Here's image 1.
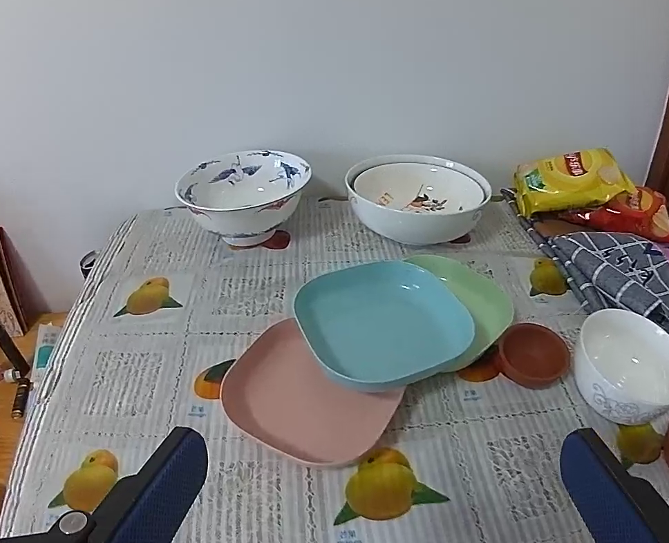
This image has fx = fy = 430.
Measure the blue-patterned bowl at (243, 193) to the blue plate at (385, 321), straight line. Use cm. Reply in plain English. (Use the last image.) The estimated distance from the blue plate at (385, 321) to the blue-patterned bowl at (243, 193) is 33.4 cm.
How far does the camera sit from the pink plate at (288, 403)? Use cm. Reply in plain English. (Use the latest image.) The distance from the camera to the pink plate at (288, 403) is 35.2 cm.
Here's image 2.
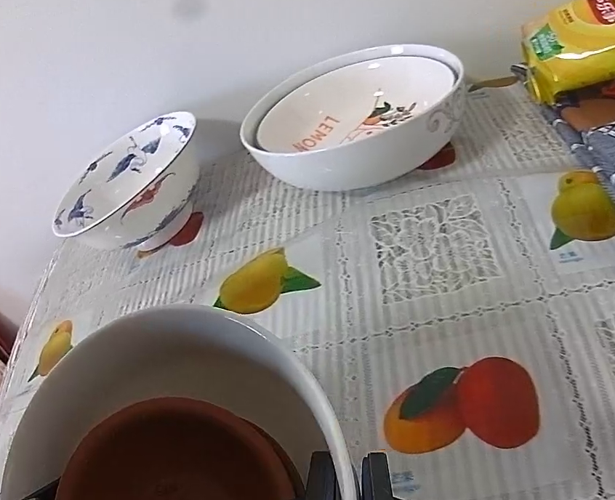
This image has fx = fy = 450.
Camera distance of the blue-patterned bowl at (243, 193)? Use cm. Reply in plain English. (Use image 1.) The depth of the blue-patterned bowl at (243, 193) is 61.5 cm.
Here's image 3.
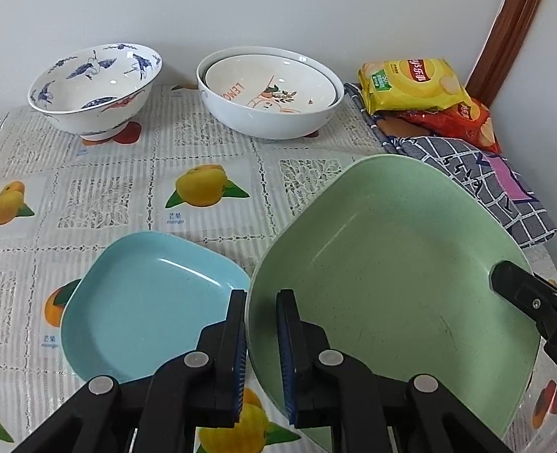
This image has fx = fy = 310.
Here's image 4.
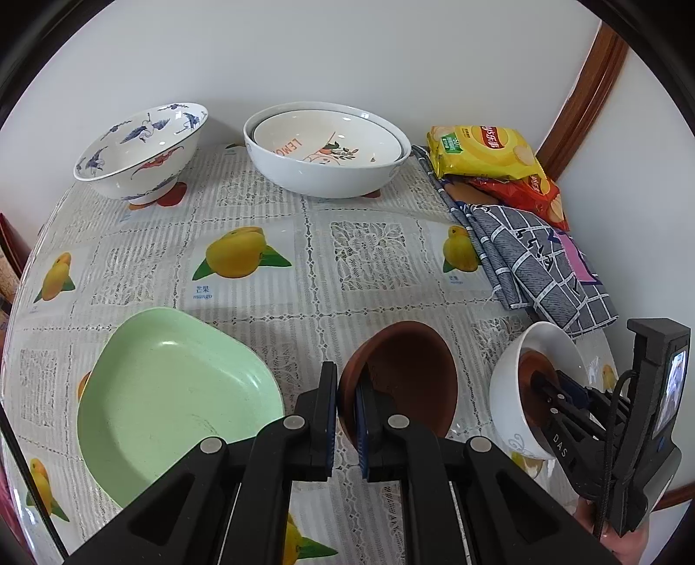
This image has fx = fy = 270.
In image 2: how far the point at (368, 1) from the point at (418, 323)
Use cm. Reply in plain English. Between the point at (368, 1) and the point at (418, 323), the distance is 34.2 cm.
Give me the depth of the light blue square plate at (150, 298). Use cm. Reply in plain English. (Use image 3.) In camera coordinates, the light blue square plate at (150, 298) has a depth of 23.8 cm.
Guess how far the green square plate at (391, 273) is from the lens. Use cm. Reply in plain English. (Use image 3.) The green square plate at (391, 273) lies at roughly 15.2 cm from the camera.
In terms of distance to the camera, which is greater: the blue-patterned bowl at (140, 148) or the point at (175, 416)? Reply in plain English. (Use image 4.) Of the blue-patterned bowl at (140, 148) and the point at (175, 416), the camera is farther from the blue-patterned bowl at (140, 148).
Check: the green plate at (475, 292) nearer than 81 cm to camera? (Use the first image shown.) yes
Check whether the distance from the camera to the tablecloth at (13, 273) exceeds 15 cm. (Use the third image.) yes
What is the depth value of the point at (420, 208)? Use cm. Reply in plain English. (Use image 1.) The camera's distance to the point at (420, 208) comes out to 59.9 cm.
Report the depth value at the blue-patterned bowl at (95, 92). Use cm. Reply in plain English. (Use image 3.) The distance from the camera to the blue-patterned bowl at (95, 92) is 36.3 cm.
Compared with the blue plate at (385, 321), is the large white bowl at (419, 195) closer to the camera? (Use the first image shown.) no
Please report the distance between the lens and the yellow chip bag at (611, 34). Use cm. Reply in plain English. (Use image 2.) The estimated depth of the yellow chip bag at (611, 34) from the camera is 28.5 cm.
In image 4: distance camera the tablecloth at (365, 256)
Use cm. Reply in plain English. The tablecloth at (365, 256) lies at roughly 25.7 cm from the camera.
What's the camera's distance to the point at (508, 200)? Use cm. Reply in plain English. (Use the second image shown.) The camera sees the point at (508, 200) at a depth of 29.7 cm.
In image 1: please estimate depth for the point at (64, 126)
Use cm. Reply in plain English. The depth at the point at (64, 126) is 56.5 cm.
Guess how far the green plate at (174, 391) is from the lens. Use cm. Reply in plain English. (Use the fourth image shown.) The depth of the green plate at (174, 391) is 15.2 cm.
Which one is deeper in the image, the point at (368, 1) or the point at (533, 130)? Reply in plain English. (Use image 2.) In terms of distance to the camera, between the point at (533, 130) and the point at (368, 1) the larger belongs to the point at (368, 1).
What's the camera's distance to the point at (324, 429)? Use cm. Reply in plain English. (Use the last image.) The distance from the camera to the point at (324, 429) is 7.2 cm.
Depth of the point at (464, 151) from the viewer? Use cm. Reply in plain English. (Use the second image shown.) The camera is separated from the point at (464, 151) by 36.1 cm.
